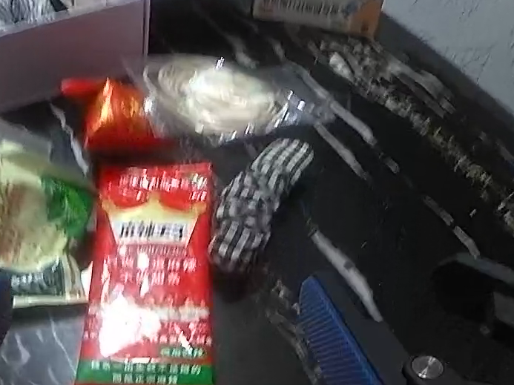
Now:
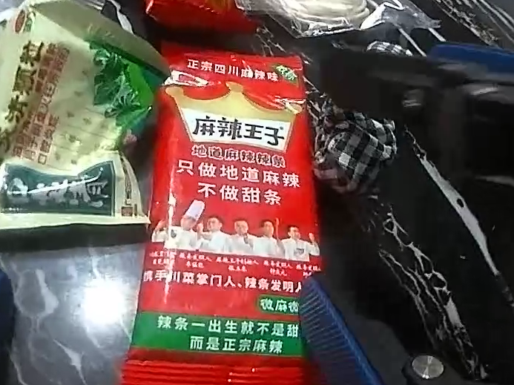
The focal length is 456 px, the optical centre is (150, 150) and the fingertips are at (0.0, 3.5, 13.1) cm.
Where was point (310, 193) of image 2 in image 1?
[204, 273]
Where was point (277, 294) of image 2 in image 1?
[173, 345]
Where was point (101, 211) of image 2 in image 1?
[55, 294]
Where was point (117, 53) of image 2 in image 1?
[61, 184]
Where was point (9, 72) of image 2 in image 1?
out of view
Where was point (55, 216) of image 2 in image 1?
[25, 299]
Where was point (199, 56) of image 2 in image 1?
[128, 174]
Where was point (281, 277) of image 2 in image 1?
[177, 333]
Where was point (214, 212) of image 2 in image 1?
[130, 291]
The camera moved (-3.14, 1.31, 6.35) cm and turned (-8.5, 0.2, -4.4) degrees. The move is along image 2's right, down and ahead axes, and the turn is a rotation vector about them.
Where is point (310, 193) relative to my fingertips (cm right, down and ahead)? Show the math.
Match in image 1: (204, 273)
Lens distortion: small
Without the rotation = (204, 273) rotated by (8.5, -0.2, 4.4) degrees = (194, 206)
Parallax in x = 194 − 310 = -116 px
Pixels from centre = 194 − 150 = 44 px
Depth = (focal length × move right − pixels from centre × move ahead) ÷ parallax = (456 × (-3.14) − 44 × 6.35) ÷ (-116) = (-1431.84 − 279.4) ÷ (-116) = -1711.24 ÷ (-116) = 14.8 cm
Right of the camera ≈ 5.4 cm
Down from the camera ≈ 1.4 cm
From the fingertips = (right, down, depth) − fingertips = (5.4, 1.4, 14.8) − (0.0, 3.5, 13.1) = (5.4, -2.1, 1.7) cm
Would closing now pinch that exact spot? no
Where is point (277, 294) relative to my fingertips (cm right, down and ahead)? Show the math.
Match in image 1: (173, 345)
Lens distortion: significant, but it mostly cancels in the depth
Without the rotation = (173, 345) rotated by (8.5, -0.2, 4.4) degrees = (159, 270)
Parallax in x = 159 − 277 = -118 px
Pixels from centre = 159 − 150 = 9 px
Depth = (focal length × move right − pixels from centre × move ahead) ÷ parallax = (456 × (-3.14) − 9 × 6.35) ÷ (-118) = (-1431.84 − 57.15) ÷ (-118) = -1488.99 ÷ (-118) = 12.6 cm
Right of the camera ≈ 3.7 cm
Down from the camera ≈ 4.2 cm
From the fingertips = (right, down, depth) − fingertips = (3.7, 4.2, 12.6) − (0.0, 3.5, 13.1) = (3.7, 0.7, -0.5) cm
Would closing now pinch that exact spot? maybe
